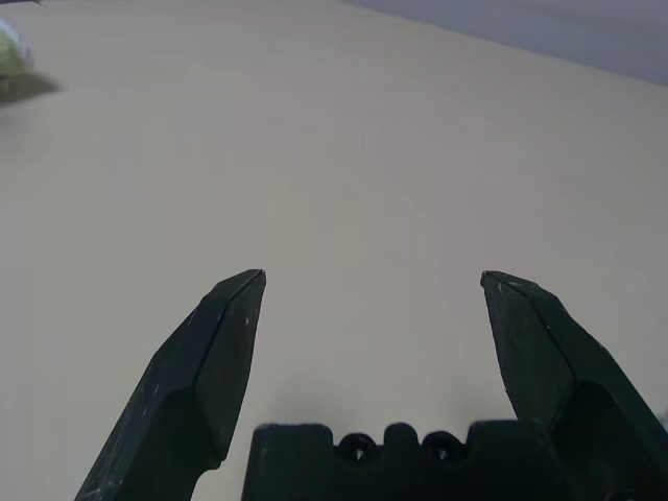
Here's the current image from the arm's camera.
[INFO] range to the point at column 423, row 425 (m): 0.200
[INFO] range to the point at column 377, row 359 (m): 0.227
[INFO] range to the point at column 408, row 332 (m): 0.247
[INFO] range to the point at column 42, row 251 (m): 0.240
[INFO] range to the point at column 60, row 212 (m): 0.272
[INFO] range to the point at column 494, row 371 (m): 0.236
